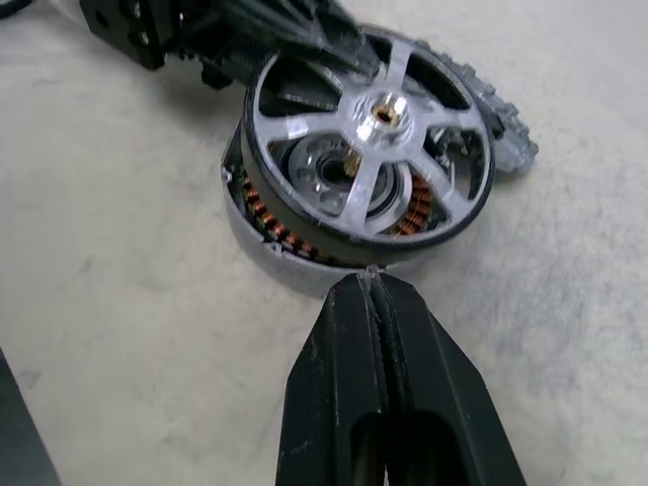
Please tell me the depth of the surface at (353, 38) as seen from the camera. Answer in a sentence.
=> The surface at (353, 38) sits 13.5cm from the camera.
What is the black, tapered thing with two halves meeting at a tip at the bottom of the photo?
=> A robot gripper
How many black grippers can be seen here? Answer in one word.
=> Two
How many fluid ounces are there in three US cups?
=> There are 24 US fluid ounces in three US cups.
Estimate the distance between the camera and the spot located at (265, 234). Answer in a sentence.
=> Measured from the camera, the spot located at (265, 234) is 13.9cm away.
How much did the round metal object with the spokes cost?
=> The photo doesn't show what it cost, so I can't tell.
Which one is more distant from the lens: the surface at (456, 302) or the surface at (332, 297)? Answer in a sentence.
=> From the camera's viewpoint, the farther of the surface at (456, 302) and the surface at (332, 297) is the surface at (456, 302).
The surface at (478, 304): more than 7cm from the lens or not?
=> yes
